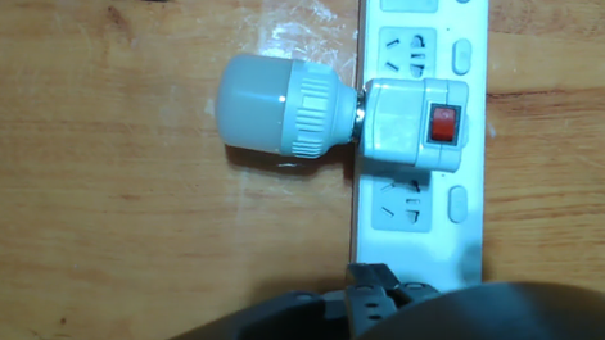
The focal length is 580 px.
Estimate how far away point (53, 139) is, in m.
0.368
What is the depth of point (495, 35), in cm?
36.4
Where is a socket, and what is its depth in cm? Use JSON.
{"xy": [407, 49], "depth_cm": 33.4}
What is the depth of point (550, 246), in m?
0.356
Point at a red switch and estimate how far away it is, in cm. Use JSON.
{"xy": [445, 116], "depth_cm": 26.5}
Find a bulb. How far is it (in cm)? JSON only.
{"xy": [288, 104], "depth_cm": 27.5}
